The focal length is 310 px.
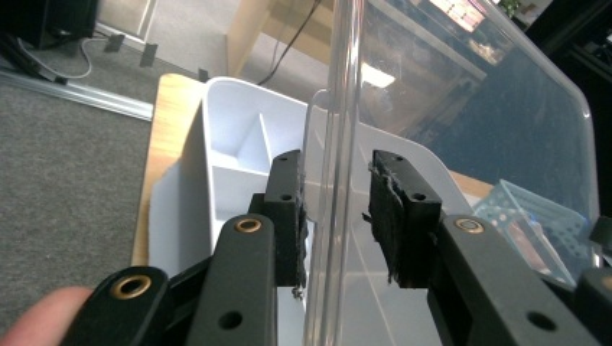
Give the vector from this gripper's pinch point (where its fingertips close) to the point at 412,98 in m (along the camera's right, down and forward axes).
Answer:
(0.056, -0.048, 0.081)

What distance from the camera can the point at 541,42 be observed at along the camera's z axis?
1.319 metres

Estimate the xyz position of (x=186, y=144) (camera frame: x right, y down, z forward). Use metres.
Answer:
(-0.095, -0.023, 0.251)

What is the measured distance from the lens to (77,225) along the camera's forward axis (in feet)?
2.723

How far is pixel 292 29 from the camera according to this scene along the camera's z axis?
4.706 feet

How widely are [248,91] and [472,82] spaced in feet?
0.561

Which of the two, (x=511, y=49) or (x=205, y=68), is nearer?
(x=511, y=49)

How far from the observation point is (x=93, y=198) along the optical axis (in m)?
0.896

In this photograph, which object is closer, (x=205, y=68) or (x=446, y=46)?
(x=446, y=46)

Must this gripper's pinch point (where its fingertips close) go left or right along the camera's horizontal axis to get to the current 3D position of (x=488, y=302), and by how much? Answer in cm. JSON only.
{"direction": "right", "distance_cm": 2.0}

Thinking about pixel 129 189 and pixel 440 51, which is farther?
pixel 129 189

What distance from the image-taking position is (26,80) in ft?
3.314

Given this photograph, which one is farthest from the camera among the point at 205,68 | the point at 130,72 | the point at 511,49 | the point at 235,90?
the point at 205,68

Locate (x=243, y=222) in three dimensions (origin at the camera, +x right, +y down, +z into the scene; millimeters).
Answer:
(-15, 12, 74)

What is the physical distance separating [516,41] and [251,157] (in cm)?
22.2

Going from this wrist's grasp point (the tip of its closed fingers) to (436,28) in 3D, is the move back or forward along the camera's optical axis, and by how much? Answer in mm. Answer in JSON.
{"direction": "forward", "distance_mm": 75}

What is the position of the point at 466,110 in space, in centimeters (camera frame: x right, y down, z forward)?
(10.8, -4.2, 21.0)

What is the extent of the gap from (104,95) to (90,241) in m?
0.586

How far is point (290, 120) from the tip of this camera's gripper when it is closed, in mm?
203

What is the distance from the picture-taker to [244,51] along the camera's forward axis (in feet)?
5.059

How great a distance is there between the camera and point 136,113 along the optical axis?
116.9 centimetres

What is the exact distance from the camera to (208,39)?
1.809 meters

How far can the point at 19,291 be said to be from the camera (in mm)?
687

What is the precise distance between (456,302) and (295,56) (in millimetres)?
2426

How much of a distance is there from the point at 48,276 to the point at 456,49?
0.937 m

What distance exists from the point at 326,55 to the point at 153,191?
1.465 m

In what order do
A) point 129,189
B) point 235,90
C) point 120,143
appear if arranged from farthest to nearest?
point 120,143
point 129,189
point 235,90
